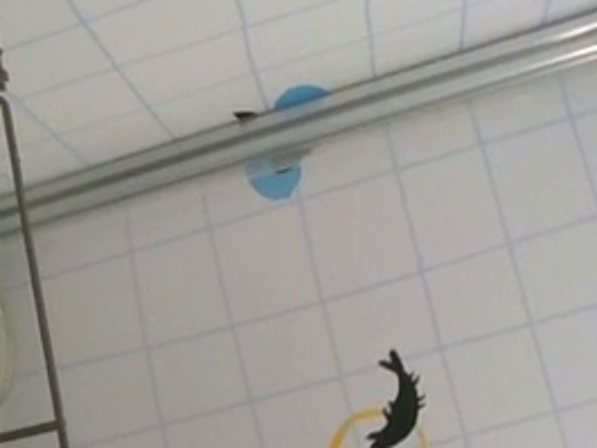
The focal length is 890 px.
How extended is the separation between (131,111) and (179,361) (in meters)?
0.224

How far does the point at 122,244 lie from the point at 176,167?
0.292 feet

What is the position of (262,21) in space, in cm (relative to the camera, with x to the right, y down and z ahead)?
(-2.7, -14.2, 65.0)

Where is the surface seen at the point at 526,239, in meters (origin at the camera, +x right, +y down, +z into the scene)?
(0.188, 0.015, 0.772)

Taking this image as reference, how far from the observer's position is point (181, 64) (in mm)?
676

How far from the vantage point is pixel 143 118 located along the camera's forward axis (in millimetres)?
743

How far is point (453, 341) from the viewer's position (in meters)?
0.760

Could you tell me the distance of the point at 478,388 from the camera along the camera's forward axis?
29.44 inches

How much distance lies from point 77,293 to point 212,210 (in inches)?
5.84

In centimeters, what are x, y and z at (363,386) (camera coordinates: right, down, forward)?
(5.5, 13.9, 75.9)

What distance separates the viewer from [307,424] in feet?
2.481

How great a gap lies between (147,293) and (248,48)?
24.7cm

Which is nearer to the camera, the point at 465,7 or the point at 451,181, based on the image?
the point at 465,7

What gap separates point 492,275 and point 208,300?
24.4 cm

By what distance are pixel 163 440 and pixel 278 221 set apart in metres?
0.221

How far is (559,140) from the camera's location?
2.584 feet

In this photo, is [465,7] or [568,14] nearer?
[465,7]

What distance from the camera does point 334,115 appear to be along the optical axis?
79.0 cm

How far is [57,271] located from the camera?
81.6cm

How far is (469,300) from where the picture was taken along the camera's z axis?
2.512ft
